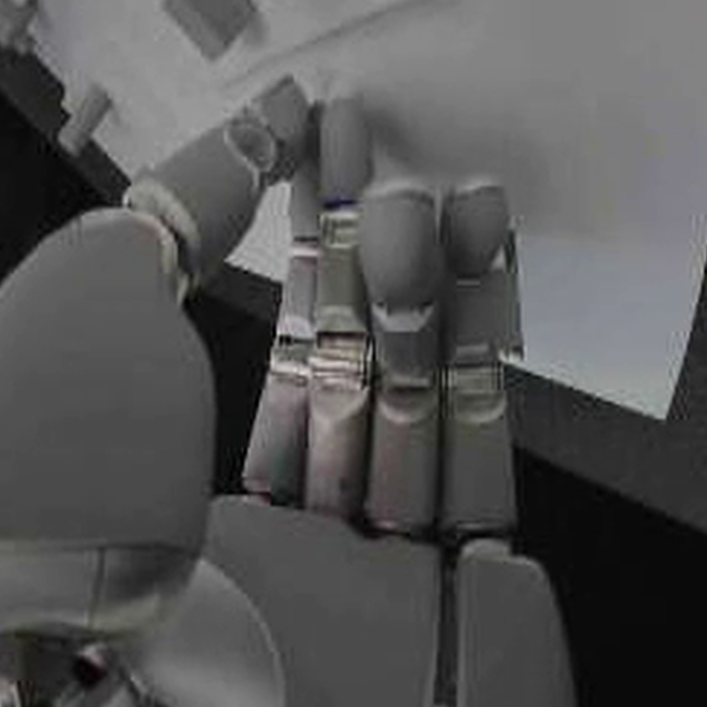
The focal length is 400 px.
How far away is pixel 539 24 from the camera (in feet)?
0.233

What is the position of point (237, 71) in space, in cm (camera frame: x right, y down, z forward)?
(-3.8, -8.0, 12.3)

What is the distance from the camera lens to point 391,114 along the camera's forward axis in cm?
11.6

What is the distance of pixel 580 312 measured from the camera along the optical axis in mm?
140

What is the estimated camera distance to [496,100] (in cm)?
9.3

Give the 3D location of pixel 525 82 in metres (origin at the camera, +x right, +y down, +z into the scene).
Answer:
(0.044, -0.048, 0.084)

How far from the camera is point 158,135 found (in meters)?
0.203

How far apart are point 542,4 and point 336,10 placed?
0.048 meters

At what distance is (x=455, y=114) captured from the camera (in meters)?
0.103

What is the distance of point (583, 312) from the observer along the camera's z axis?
139mm

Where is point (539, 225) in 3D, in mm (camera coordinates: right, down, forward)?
(60, -29, 120)

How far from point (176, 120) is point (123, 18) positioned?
0.056 m

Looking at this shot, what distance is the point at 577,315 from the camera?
0.468 feet

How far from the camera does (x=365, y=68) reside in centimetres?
10.5

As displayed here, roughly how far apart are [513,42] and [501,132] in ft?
0.078
